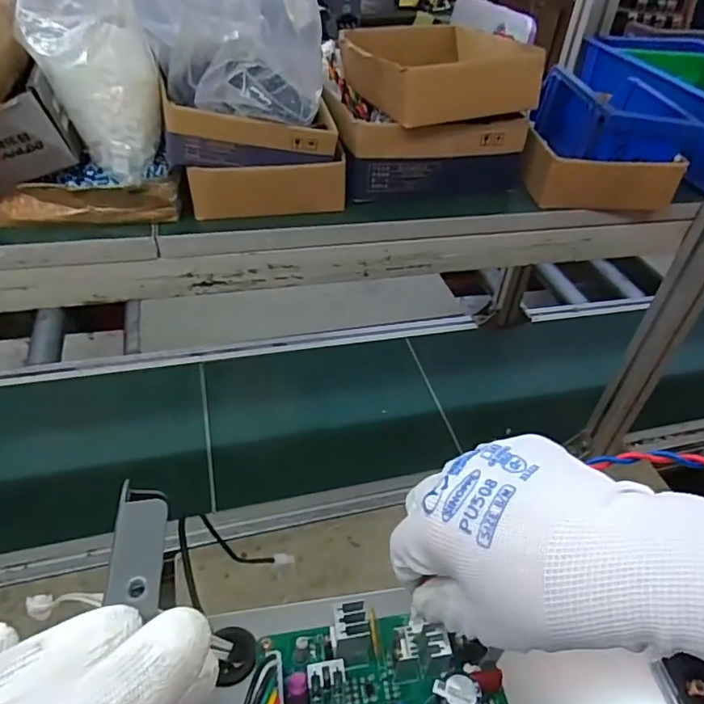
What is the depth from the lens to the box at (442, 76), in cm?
50.2
